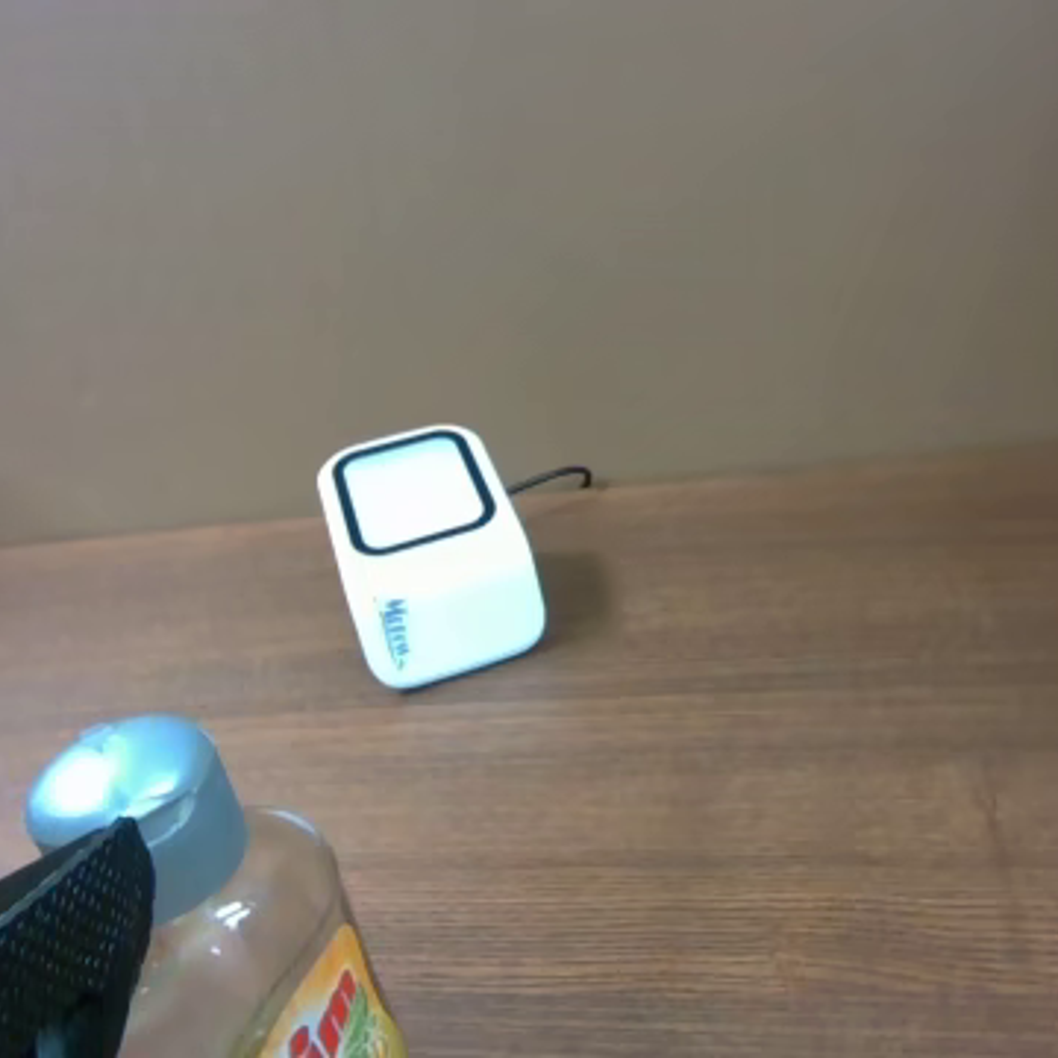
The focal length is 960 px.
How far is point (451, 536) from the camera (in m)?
0.46
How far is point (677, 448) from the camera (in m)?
0.62
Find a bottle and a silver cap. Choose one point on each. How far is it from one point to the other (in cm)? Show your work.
Bottle: at (257, 985), depth ≈ 16.9 cm
Silver cap: at (139, 768), depth ≈ 16.0 cm
Difference in the image plane ≈ 4.4 cm
Depth difference = 16.9 - 16.0 = 0.9 cm
Total distance = √(difference in the image plane² + depth difference²) = √(4.4² + 0.9²) = 4.5 cm
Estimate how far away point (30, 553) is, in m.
0.69
